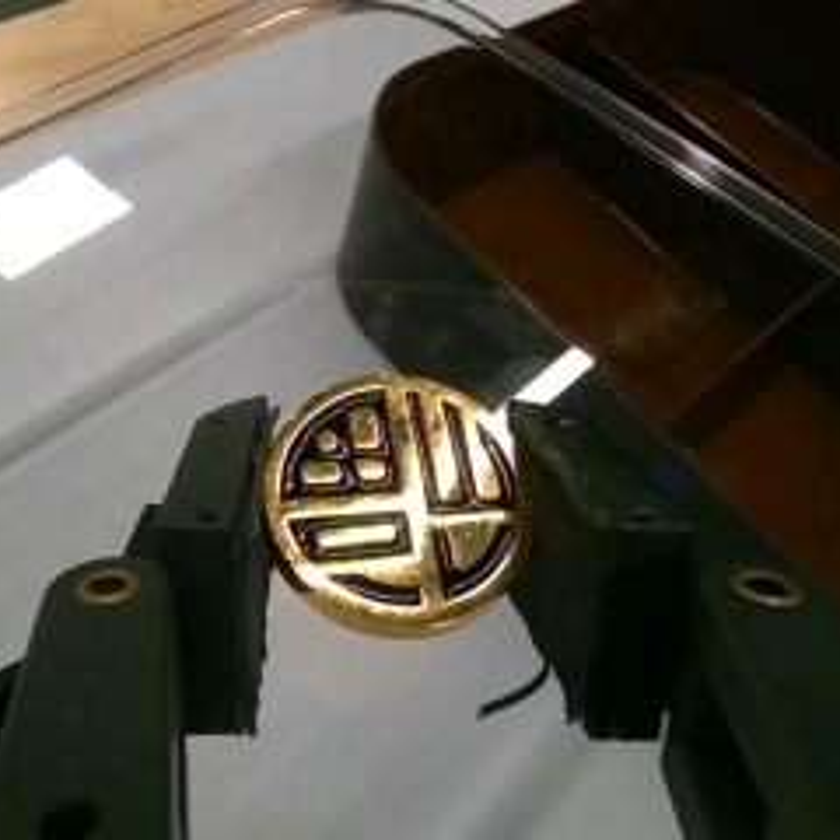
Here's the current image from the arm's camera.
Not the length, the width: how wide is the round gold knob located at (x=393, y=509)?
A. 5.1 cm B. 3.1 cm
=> B
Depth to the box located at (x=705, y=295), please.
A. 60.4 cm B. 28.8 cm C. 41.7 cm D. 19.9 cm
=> B
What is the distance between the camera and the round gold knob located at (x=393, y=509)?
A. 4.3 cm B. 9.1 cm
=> B
